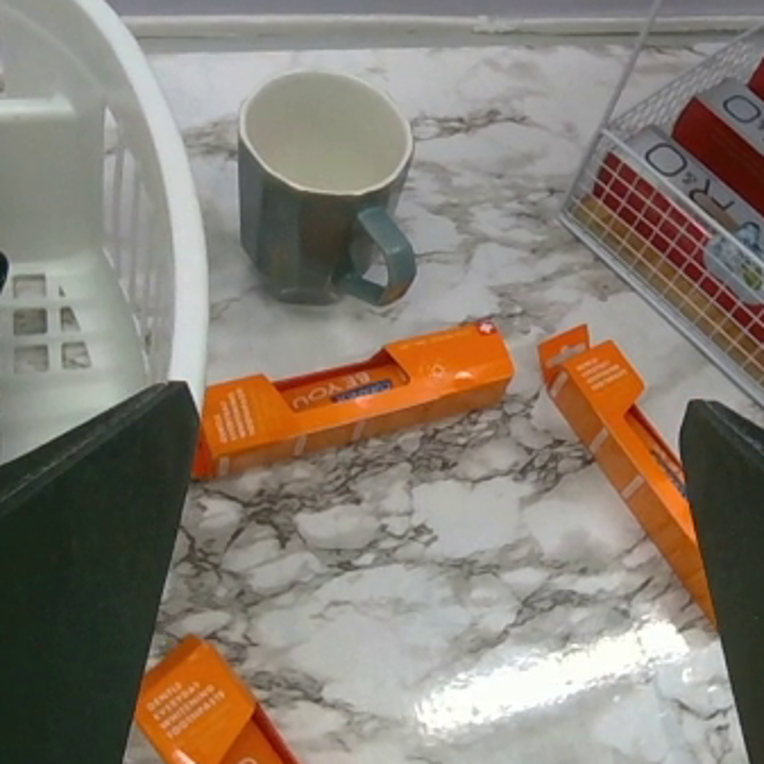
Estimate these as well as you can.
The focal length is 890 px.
[request] Should someone who says the grey-green mug appears right of the gripper in the wrist camera view be corrected?
[reply] yes
[request] In the camera's view, would moving the gripper a little to the right bring it sideways nearer to the grey-green mug?
[reply] no
[request] Measuring sideways from the orange box @ (x=202, y=719), which edge of the frame, right or left, could a ruler reach in the shortest distance?
[reply] left
